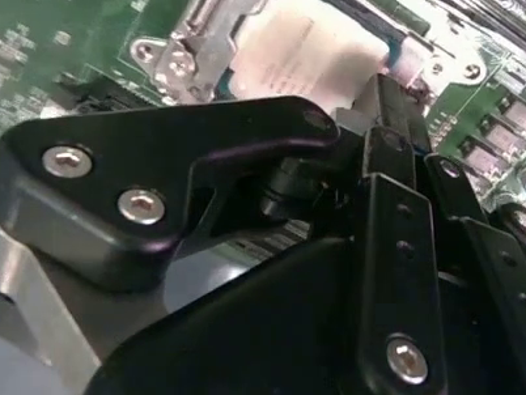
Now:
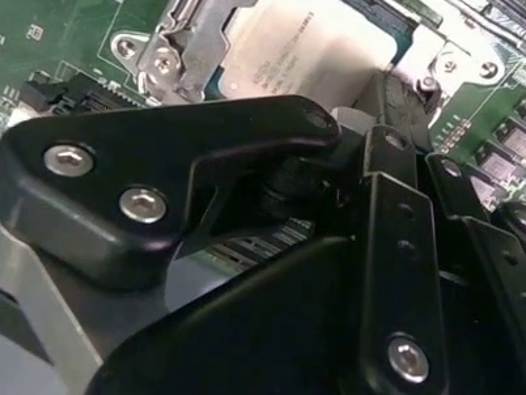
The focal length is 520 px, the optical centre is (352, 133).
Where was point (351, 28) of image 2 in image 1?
[348, 34]
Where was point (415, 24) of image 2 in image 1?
[405, 30]
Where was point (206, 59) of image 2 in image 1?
[216, 62]
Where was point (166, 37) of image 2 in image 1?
[181, 42]
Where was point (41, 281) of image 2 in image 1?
on the gripper
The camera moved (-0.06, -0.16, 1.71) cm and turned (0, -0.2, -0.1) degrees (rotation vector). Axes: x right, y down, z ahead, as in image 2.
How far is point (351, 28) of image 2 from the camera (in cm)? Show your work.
Same point in image 1: (348, 34)
Lens distortion: small
Without the rotation = (348, 34) rotated by (0, 0.2, 0.1) degrees = (350, 34)
Disparity in y = 34 - 28 = 6 px, too small to triangulate
Estimated depth: about 14.3 cm
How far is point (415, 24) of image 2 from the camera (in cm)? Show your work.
Same point in image 1: (405, 30)
Lens distortion: small
Without the rotation = (405, 30) rotated by (0, 0.2, 0.1) degrees = (407, 30)
Disparity in x = 407 - 415 = -8 px, too small to triangulate
Estimated depth: about 15.1 cm
